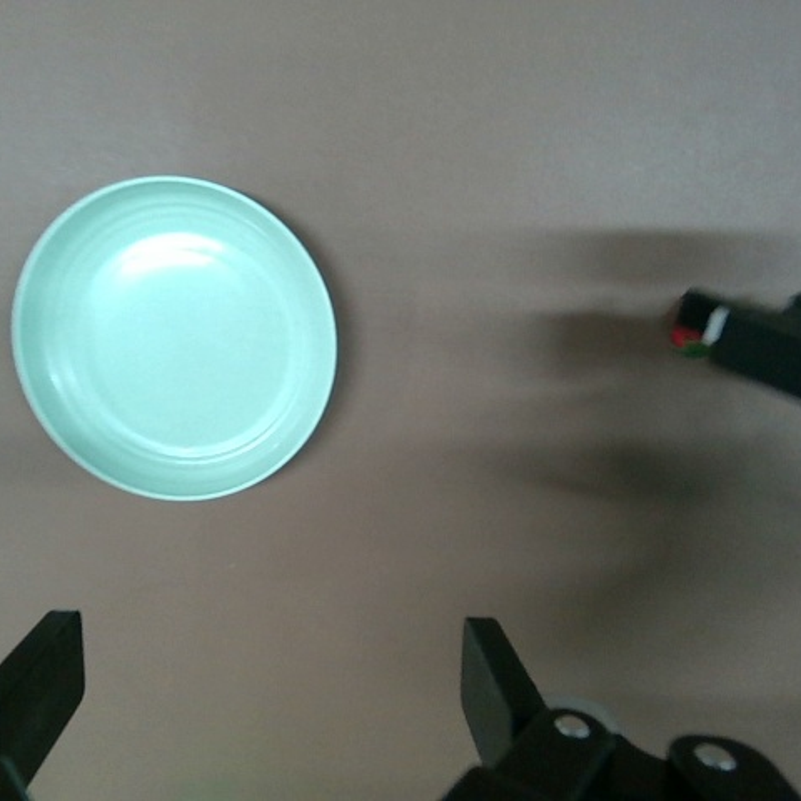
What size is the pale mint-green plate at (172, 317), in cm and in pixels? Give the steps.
Actual size ≈ 19.9 cm
Edges: (12, 338), (336, 338)
Apparent size = 336 − 12 = 324 px
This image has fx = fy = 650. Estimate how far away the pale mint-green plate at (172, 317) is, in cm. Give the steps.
Depth = focal length × actual size / apparent size = 650 × 19.9 / 324 = 39.9 cm
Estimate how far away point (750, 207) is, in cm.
37.7
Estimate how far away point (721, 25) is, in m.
0.355
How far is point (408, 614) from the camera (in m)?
0.457
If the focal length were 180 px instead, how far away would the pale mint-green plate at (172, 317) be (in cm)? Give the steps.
Depth = focal length × actual size / apparent size = 180 × 19.9 / 324 = 11.1 cm
